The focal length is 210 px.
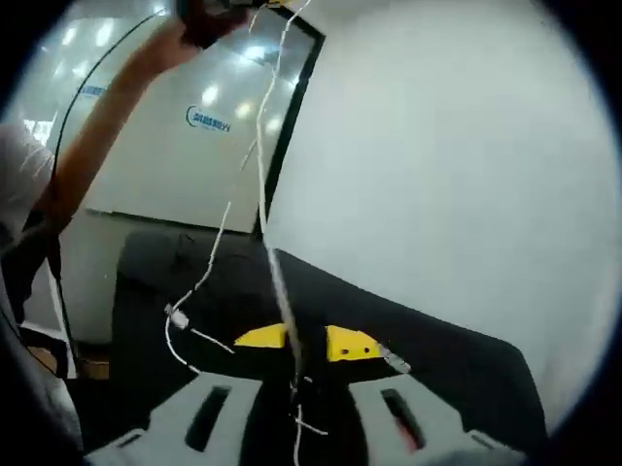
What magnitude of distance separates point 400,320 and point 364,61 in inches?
45.77

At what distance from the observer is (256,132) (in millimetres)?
975

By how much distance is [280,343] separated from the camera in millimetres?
85

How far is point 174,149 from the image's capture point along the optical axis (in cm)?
70.7

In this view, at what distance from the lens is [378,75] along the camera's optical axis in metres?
0.712

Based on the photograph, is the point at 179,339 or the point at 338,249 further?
the point at 338,249

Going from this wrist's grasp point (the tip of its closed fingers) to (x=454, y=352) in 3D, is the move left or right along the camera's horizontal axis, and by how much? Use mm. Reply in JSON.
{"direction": "right", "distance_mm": 285}

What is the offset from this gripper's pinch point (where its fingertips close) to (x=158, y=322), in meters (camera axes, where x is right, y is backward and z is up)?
(-0.227, -0.084, -0.074)

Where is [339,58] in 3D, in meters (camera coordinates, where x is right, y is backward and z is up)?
(0.178, -0.894, 1.045)

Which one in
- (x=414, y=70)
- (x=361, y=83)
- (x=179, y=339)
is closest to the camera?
(x=179, y=339)

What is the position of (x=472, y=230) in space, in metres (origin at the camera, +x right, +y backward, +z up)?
(0.468, -0.454, 0.004)

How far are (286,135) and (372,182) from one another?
647 mm

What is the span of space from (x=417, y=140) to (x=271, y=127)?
0.782m

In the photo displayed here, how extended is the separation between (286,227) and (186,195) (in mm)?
511

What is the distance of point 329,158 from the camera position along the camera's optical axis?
2.824ft

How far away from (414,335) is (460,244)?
0.303 meters

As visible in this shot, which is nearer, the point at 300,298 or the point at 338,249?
the point at 300,298

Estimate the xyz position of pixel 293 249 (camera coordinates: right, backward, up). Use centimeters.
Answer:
(-7.4, -93.9, -8.2)

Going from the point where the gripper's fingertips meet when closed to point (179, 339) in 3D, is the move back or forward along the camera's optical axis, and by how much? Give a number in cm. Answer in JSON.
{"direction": "forward", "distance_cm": 7.4}

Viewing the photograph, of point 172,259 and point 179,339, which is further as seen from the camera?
point 172,259

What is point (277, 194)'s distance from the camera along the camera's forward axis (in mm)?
1086

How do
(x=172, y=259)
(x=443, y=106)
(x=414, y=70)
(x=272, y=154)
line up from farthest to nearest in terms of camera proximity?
(x=272, y=154) → (x=414, y=70) → (x=443, y=106) → (x=172, y=259)

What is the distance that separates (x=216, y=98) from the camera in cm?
76.2

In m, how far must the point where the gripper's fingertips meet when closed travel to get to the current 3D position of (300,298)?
0.350

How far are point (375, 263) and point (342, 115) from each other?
0.680 metres

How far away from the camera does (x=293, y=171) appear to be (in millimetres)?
1023

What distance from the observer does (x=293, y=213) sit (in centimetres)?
97.2
